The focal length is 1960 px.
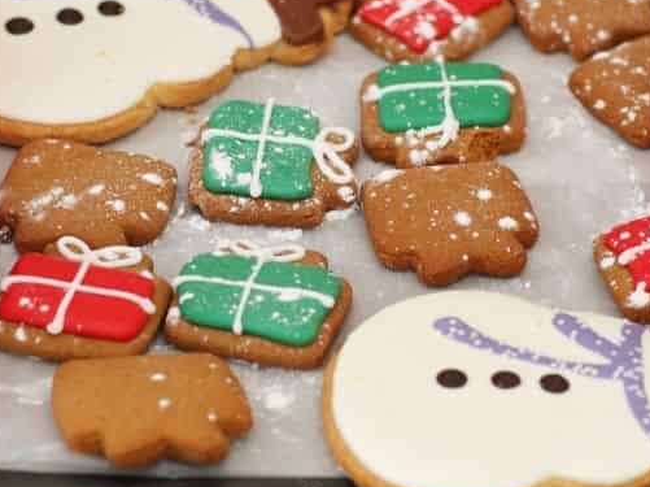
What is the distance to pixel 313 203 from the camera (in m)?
0.72

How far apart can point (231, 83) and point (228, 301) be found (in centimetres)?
16

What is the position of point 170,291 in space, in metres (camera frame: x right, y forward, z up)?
(-0.05, 0.68, -0.02)

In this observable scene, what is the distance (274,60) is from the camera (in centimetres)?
81

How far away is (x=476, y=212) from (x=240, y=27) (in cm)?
15

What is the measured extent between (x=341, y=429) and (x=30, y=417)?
102mm

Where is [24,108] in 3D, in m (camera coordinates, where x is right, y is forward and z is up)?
(-0.11, 0.74, 0.05)

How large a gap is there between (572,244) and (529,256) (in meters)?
0.02

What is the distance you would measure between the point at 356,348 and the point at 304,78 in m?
0.19

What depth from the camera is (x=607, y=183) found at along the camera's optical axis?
0.75 m

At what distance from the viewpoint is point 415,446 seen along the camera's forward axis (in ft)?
1.97

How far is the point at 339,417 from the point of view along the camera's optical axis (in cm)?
62

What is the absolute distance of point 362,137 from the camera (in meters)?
0.76

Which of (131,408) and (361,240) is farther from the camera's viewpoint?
(361,240)

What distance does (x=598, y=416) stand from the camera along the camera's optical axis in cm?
62

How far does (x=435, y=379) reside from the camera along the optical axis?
2.09 feet

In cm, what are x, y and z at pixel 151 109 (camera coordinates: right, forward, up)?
(-7, 77, 5)

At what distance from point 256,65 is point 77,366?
0.68 ft

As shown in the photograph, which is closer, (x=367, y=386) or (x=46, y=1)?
(x=367, y=386)

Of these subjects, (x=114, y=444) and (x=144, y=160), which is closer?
(x=114, y=444)

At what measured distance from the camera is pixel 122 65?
30.2 inches
